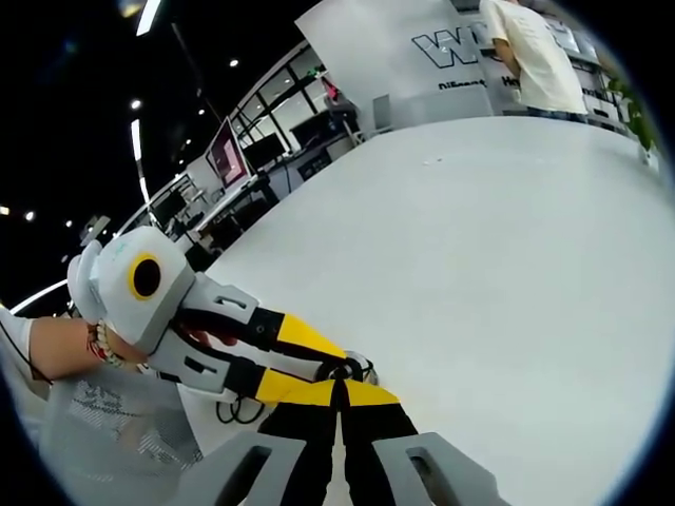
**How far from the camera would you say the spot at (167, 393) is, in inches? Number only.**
8.5

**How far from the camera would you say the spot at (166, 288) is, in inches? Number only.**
4.4

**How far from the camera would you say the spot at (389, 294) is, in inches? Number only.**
7.7

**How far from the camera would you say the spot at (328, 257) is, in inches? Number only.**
11.3

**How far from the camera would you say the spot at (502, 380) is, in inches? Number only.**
3.8

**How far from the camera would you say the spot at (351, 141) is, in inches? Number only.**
86.8

